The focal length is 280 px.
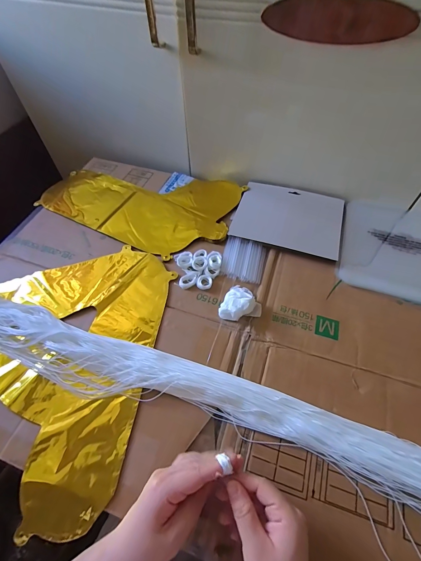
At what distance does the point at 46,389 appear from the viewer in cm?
36.4

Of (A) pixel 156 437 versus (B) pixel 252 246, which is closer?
(A) pixel 156 437

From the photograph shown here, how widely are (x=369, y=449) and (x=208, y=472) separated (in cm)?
19.1

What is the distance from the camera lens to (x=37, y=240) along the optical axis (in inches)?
20.83

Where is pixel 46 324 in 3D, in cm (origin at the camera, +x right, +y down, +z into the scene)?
(-23.6, 6.3, 39.9)

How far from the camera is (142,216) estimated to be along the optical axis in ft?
1.803

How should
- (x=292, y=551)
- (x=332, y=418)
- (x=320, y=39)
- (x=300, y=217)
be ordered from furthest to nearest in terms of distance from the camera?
(x=300, y=217) → (x=320, y=39) → (x=332, y=418) → (x=292, y=551)

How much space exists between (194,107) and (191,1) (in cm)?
15.4

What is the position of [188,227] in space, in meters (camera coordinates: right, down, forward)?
(-0.043, -0.101, 0.529)

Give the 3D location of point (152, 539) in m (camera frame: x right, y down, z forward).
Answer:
(-0.051, 0.227, 0.243)

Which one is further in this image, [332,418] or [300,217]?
[300,217]

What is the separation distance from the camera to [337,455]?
31.9 cm

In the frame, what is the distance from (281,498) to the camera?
0.827 ft

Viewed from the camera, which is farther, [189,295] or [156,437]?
[189,295]

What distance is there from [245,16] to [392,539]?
2.294 feet

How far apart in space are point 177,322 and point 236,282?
0.119 m

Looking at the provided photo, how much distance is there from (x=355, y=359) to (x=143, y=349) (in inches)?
11.69

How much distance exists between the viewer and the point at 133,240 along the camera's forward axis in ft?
1.692

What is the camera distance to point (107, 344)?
1.266 ft

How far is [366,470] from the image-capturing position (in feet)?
1.024

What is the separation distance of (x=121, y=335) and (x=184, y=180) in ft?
1.267

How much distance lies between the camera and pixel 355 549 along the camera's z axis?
11.28 inches

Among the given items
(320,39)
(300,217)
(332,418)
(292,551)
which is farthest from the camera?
(300,217)
